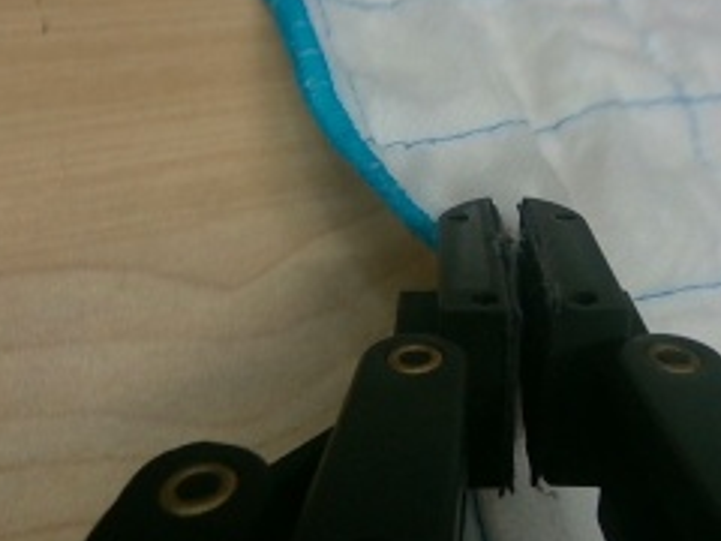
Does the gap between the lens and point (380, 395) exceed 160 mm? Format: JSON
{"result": false}
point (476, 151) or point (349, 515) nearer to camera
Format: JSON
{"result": "point (349, 515)"}
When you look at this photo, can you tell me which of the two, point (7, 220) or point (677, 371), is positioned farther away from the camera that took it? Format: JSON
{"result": "point (7, 220)"}
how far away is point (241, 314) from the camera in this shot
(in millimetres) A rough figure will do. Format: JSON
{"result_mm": 123}
